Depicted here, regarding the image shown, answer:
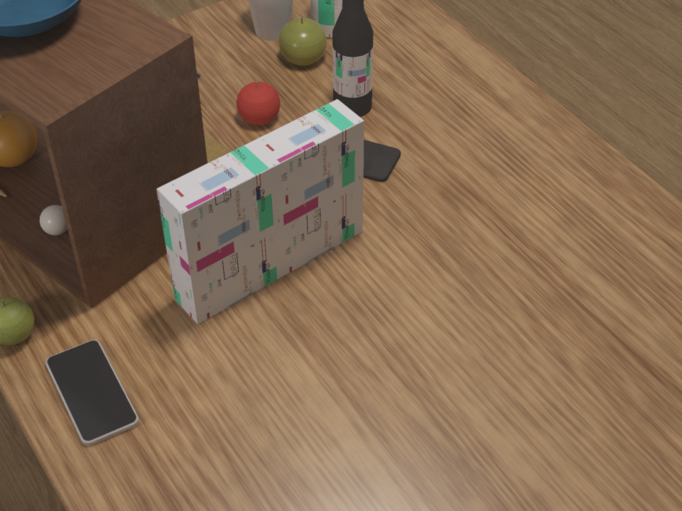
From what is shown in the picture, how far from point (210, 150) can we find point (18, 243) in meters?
0.318

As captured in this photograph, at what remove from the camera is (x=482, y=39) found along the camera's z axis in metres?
2.938

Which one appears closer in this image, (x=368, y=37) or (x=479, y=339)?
(x=479, y=339)

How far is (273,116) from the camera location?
1.733 metres

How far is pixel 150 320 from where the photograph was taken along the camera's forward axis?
1486 millimetres

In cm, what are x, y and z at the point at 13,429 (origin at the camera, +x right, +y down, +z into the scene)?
(-60.3, 31.9, 211.5)

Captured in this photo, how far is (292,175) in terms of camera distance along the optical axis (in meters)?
1.425

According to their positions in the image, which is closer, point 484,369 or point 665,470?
point 665,470

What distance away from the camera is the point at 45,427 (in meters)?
1.372

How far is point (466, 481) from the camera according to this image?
1318mm

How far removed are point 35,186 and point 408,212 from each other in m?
0.534

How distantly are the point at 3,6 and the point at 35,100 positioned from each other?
7.67 inches

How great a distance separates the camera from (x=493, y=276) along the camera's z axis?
1.537 metres

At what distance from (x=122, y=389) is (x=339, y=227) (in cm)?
36.7

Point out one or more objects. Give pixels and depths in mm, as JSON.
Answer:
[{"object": "ball", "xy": [53, 220], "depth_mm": 1548}]

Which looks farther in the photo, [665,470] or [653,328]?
[653,328]

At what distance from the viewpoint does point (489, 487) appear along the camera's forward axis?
51.64 inches

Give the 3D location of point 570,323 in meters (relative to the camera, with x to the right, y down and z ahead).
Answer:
(0.296, 0.088, 1.479)
